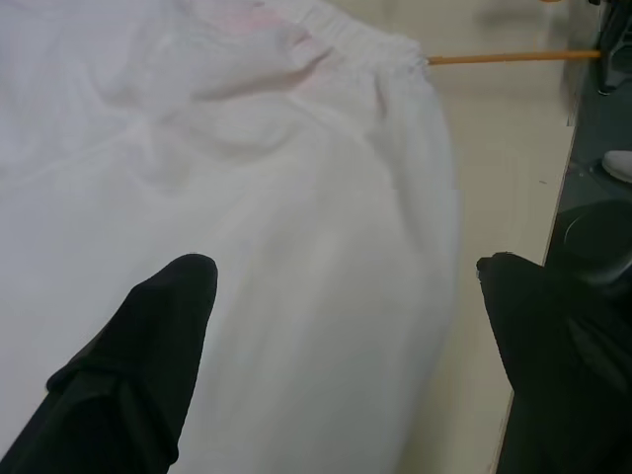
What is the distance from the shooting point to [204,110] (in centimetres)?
22.6

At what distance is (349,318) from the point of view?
16.1 cm

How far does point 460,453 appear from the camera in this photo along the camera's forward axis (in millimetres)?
137

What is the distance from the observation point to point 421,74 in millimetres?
252

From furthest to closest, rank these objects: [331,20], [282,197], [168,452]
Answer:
[331,20] → [282,197] → [168,452]

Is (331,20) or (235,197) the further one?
(331,20)

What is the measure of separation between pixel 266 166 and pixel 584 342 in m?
0.16

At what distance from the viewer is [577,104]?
23.9cm

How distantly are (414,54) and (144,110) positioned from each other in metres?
0.18

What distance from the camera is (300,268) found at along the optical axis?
0.568 ft

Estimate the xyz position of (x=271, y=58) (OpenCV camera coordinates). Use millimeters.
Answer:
(-28, -113, 245)

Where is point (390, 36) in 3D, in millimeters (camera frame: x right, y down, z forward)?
(54, -145, 278)

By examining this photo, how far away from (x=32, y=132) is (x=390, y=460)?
0.845 ft

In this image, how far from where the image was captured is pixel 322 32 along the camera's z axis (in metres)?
0.27

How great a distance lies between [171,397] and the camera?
69 mm

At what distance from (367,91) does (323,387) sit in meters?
0.17

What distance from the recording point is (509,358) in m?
0.09

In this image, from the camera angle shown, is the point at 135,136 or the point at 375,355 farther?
the point at 135,136

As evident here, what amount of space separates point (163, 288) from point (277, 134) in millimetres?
150

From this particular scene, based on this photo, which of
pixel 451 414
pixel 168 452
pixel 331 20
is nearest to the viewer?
pixel 168 452

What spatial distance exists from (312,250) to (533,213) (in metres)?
0.11

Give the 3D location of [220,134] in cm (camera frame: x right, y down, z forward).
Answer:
(-5.2, -5.6, 21.4)

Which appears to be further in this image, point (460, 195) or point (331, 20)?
point (331, 20)
